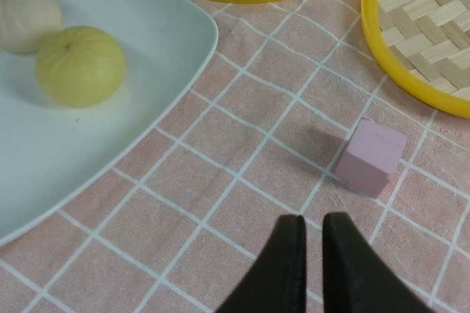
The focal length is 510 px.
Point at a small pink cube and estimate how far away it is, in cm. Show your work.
Pixel: (368, 163)
Opposite edges: (355, 189), (386, 127)
Size in the image = √((386 - 355)² + (189 - 127)²) = 69 px
Physical size ≈ 4.6 cm
Depth = focal length · physical size / size in the image = 510 · 4.6 / 69 = 34.0 cm
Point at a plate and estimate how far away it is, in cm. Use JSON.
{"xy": [19, 150], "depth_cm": 31.6}
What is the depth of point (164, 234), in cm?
30.6
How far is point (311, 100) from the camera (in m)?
0.38
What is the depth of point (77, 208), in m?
0.30
